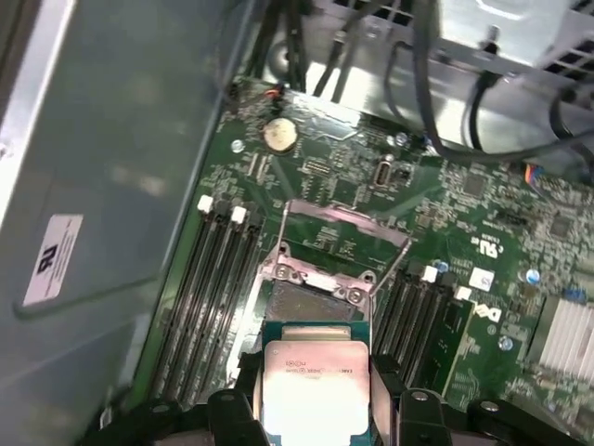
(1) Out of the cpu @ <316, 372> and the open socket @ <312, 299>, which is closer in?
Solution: the cpu
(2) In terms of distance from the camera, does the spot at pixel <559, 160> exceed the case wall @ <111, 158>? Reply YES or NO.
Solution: YES
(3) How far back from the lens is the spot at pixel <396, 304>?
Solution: 0.224 meters
